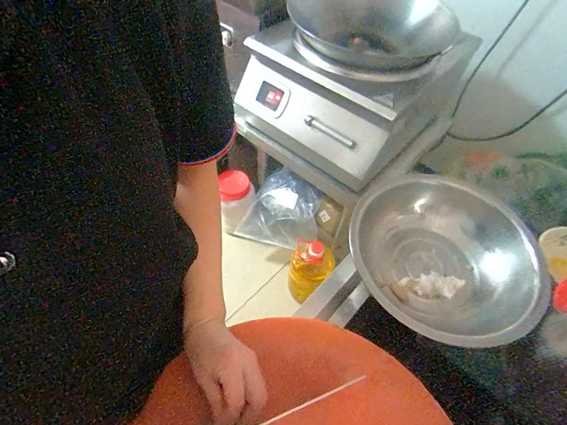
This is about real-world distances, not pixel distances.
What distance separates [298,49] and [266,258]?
32.76 inches

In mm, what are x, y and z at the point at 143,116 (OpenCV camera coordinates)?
(-151, -104, 346)

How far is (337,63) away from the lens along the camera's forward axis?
3.022 feet

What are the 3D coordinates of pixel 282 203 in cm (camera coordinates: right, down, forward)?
(-0.5, -3.4, 128.8)

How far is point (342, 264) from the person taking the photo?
54.1cm

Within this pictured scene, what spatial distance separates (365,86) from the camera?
876mm

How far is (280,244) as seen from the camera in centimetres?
133.6

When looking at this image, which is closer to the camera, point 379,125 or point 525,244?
point 525,244

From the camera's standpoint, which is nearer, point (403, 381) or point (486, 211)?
point (403, 381)

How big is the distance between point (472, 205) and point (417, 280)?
0.160 meters

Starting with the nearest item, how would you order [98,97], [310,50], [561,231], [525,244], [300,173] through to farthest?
[98,97] < [525,244] < [561,231] < [310,50] < [300,173]

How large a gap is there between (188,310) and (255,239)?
1007 mm

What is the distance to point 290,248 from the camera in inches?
51.75

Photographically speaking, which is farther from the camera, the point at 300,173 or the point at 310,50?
the point at 300,173

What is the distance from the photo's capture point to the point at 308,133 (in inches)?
38.67

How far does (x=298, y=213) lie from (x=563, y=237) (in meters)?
0.847

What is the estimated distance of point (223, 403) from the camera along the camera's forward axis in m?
0.333

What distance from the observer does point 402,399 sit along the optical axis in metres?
0.380

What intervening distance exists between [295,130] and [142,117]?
0.708m

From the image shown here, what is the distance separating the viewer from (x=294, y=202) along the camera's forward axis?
4.142 ft

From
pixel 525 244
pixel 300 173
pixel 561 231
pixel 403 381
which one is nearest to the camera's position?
pixel 403 381

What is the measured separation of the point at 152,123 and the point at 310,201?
3.090ft

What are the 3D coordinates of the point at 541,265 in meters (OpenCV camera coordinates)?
(0.361, 0.074, 0.451)
